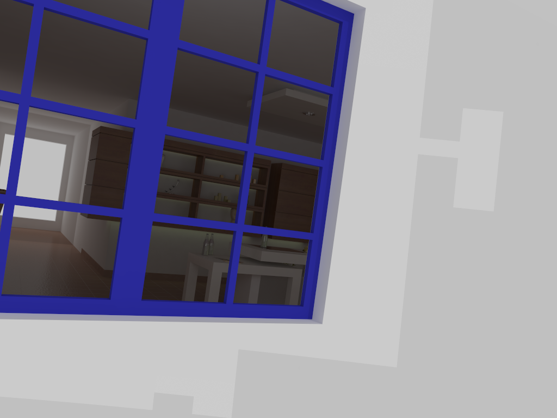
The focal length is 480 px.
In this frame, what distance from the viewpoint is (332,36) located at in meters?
3.47

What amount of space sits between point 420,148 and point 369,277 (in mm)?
686

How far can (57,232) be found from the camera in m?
12.2

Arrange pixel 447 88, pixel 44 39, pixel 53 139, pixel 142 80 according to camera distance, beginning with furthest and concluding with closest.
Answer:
1. pixel 53 139
2. pixel 44 39
3. pixel 447 88
4. pixel 142 80

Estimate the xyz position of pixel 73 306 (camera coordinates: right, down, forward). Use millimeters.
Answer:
(-731, 346, 1717)

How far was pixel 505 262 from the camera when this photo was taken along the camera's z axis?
274 cm

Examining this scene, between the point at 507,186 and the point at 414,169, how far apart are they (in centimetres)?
72

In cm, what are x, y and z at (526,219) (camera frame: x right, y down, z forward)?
(145, 6, 281)

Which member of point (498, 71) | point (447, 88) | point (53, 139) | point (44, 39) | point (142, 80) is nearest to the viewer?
point (142, 80)

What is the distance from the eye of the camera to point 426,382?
249cm

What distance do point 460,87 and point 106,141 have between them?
194 inches

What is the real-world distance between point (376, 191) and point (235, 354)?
0.97m

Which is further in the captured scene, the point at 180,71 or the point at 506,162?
the point at 180,71

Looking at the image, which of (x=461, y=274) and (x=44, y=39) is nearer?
(x=461, y=274)

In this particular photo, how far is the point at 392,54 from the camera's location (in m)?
2.26

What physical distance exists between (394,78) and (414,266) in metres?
0.92

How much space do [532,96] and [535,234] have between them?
811 mm

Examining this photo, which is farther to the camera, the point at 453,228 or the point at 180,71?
the point at 180,71

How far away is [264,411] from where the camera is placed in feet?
6.65

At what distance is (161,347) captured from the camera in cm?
180

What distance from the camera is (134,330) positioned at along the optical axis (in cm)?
175

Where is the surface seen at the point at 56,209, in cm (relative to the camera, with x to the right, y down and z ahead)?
(-77, 0, 167)

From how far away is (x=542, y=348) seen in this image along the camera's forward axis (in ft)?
9.70
